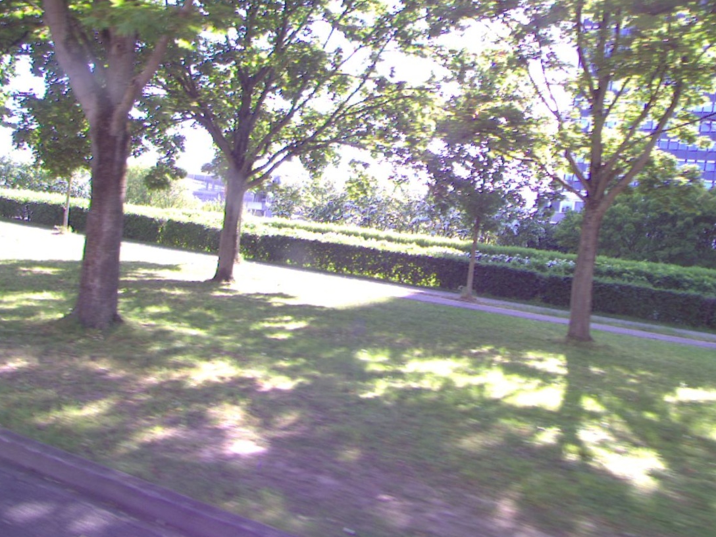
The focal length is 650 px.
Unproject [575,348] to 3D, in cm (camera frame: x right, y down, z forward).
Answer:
(470, 166, 1385)

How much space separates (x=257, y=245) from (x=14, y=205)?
16.6m

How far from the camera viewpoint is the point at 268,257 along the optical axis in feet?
102

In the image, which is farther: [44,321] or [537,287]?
[537,287]

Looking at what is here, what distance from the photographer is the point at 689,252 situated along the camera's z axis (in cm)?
3584

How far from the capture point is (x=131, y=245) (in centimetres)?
2985

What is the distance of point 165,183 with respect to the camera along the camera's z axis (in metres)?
22.1

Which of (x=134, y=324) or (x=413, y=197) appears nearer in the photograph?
(x=134, y=324)

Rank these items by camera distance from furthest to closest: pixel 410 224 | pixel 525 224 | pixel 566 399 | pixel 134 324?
pixel 410 224 → pixel 525 224 → pixel 134 324 → pixel 566 399

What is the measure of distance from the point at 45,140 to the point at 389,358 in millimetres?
12131

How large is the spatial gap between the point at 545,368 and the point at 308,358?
413 cm

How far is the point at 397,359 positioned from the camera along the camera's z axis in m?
9.64

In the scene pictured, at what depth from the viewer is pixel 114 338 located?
8038 mm

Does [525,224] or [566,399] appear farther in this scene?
[525,224]

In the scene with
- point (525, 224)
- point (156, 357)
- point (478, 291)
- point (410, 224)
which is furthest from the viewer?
point (410, 224)

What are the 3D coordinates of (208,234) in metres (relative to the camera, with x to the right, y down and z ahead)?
(-7.47, -1.64, 32.69)

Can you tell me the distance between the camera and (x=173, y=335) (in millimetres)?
8809

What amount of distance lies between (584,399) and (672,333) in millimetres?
14273

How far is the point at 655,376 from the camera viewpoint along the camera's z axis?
11350 millimetres

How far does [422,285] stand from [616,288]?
7.79 meters

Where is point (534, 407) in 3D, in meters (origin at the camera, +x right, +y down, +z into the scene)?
(1.98, 1.50, 7.20)

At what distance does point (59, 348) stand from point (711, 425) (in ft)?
24.5

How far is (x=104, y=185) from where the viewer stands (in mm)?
8201
